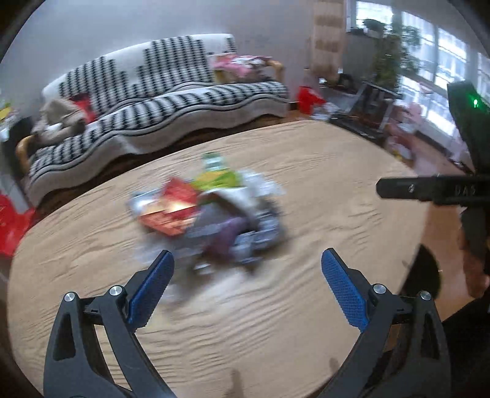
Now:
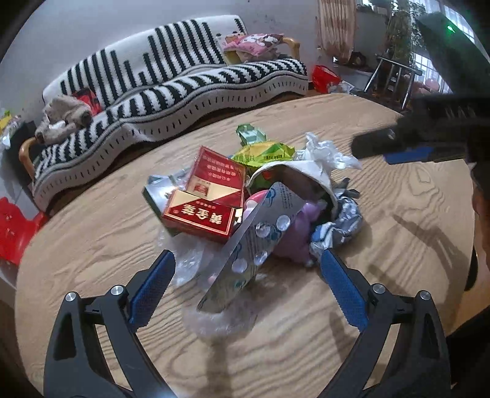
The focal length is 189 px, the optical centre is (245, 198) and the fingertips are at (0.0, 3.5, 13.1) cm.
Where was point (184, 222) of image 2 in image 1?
[152, 225]
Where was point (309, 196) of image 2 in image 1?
[236, 213]
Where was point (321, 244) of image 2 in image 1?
[239, 247]
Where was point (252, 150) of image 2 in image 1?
[207, 177]
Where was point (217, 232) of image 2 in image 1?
[170, 234]
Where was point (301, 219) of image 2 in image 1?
[226, 229]
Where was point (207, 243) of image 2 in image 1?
[168, 239]
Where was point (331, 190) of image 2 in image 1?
[252, 210]
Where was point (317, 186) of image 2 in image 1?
[242, 207]
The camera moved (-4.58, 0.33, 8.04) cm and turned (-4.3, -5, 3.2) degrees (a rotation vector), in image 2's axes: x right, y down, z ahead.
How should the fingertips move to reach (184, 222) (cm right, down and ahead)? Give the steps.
In image 1: (152, 225)
Lens distortion: too large to triangulate
Depth by eye ≈ 13.6 cm
Right of the camera ≈ -4.7 cm
Down from the camera ≈ 1.8 cm
From the fingertips = (right, down, depth) − fingertips = (-4.7, 1.8, 13.6) − (0.0, 3.5, 13.1) = (-4.7, -1.7, 0.5) cm
Between the fingers? maybe
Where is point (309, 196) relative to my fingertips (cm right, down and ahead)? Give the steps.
In image 1: (236, 213)
Lens distortion: small
Corrected for the turn = (236, 213) rotated by (4.3, 5, -3.2) degrees = (253, 199)
Disparity in x = 253 − 309 = -56 px
Pixels from centre = 253 − 245 = 8 px
Depth = (focal length × move right − pixels from centre × move ahead) ÷ disparity = (189 × (-4.58) − 8 × 8.04) ÷ (-56) = (-865.62 − 64.32) ÷ (-56) = -929.94 ÷ (-56) = 16.6 cm
Right of the camera ≈ 5.8 cm
Down from the camera ≈ -0.2 cm
From the fingertips = (right, down, depth) − fingertips = (5.8, -0.2, 16.6) − (0.0, 3.5, 13.1) = (5.8, -3.7, 3.5) cm
Between the fingers? no
